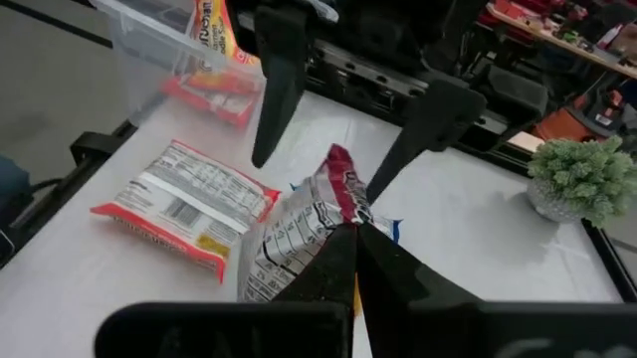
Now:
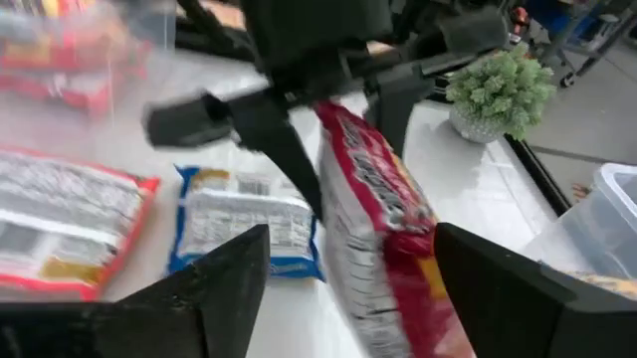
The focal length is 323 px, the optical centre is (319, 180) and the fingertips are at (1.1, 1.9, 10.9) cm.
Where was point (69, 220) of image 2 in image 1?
[218, 208]
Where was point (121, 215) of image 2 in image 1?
[250, 213]
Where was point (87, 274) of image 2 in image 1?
[222, 251]
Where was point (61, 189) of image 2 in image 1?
[214, 183]
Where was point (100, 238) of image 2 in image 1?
[235, 226]
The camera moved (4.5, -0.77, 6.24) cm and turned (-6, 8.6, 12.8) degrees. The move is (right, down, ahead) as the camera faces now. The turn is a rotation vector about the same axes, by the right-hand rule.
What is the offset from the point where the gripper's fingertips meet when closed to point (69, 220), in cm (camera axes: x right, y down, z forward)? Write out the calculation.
Same point in image 1: (218, 208)
Lens distortion: small
With the camera's turn undone = (218, 208) rotated by (6, -8.6, -12.8) degrees = (169, 203)
Shift in x = 169 - 69 = 100 px
Pixels from centre = 169 - 319 = -150 px
Depth = (focal length * move right - pixels from centre * move ahead) / shift = (323 * 4.5 - (-150) * 6.24) / 100 = (1453.5 - (-936)) / 100 = 2389.5 / 100 = 23.9 cm
Right of the camera: about -18.8 cm
Down from the camera: about 2.9 cm
Offset = (right, down, depth) - fingertips = (-18.8, 2.9, 23.9) - (1.1, 1.9, 10.9) = (-19.9, 1.0, 13.0) cm
Would the fingertips close on that exact spot? no
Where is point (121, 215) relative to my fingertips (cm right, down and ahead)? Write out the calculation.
Same point in image 1: (250, 213)
Lens distortion: small
With the camera's turn undone = (250, 213) rotated by (6, -8.6, -12.8) degrees = (204, 200)
Shift in x = 204 - 121 = 83 px
Pixels from centre = 204 - 319 = -115 px
Depth = (focal length * move right - pixels from centre * move ahead) / shift = (323 * 4.5 - (-115) * 6.24) / 83 = (1453.5 - (-717.6)) / 83 = 2171.1 / 83 = 26.2 cm
Right of the camera = (x - centre x) * depth / focal length = (121 - 319) * 26.2 / 323 = -16.1 cm
Down from the camera = (y - centre y) * depth / focal length = (215 - 180) * 26.2 / 323 = 2.8 cm
Offset = (right, down, depth) - fingertips = (-16.1, 2.8, 26.2) - (1.1, 1.9, 10.9) = (-17.2, 0.9, 15.3) cm
Would the fingertips close on that exact spot? no
